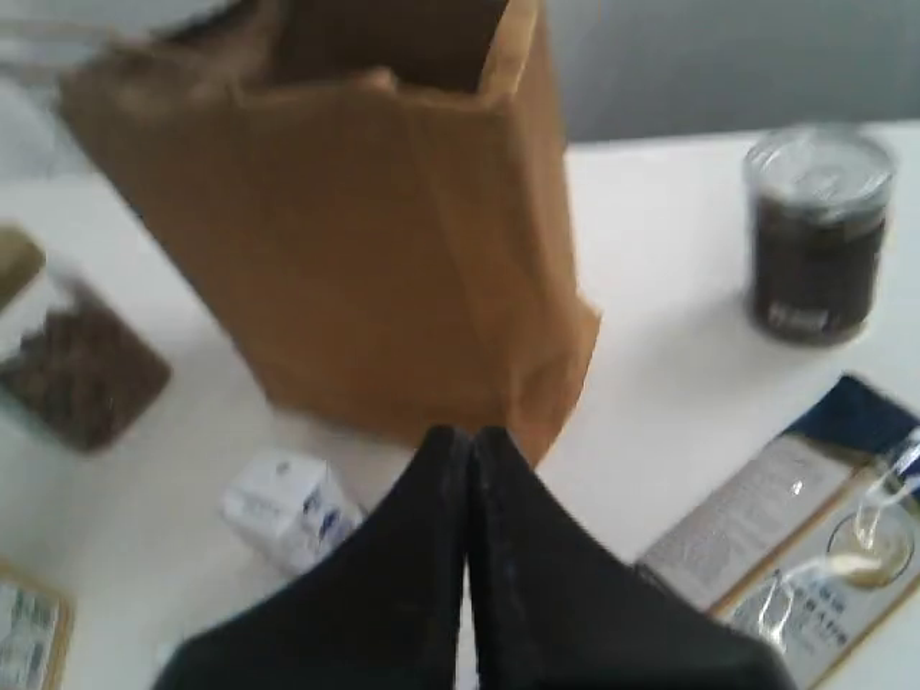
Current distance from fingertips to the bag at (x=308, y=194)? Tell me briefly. About 0.236 m straight-line.
